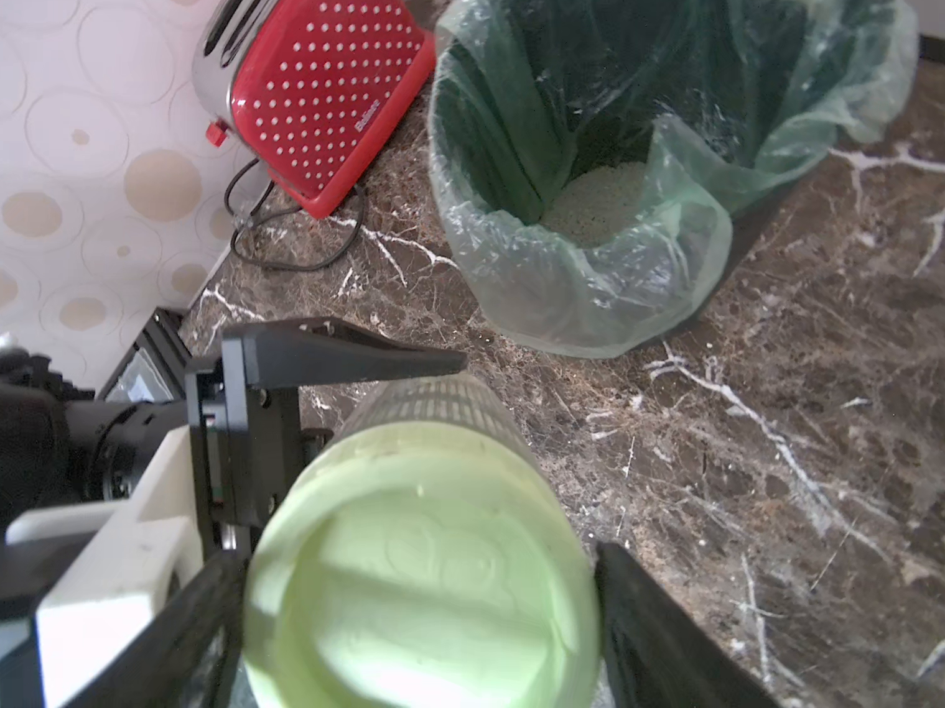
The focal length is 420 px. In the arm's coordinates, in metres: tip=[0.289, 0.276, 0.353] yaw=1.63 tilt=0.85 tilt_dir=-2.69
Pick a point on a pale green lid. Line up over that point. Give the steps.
Pale green lid: pixel (418, 583)
Going straight down, the gripper lands at: (421, 570)
Offset right in the image ≈ 0.002 m
Offset up in the image ≈ -0.001 m
Image right, in the arm's axes = (cos(yaw), sin(yaw)) = (cos(1.63), sin(1.63)) = (-0.059, 0.998)
Image up, in the arm's axes = (-sin(yaw), cos(yaw)) = (-0.998, -0.059)
Move = offset right × image right + offset up × image up = 0.002 × (-0.059, 0.998) + (-0.001) × (-0.998, -0.059) = (0.001, 0.002) m
Goal = tip + move = (0.289, 0.276) + (0.001, 0.002) = (0.290, 0.278) m
Length of the move = √(0.001² + 0.002²) = 0.002 m
Already lined up (within 0.02 m)? 0.002 < 0.02, so yes
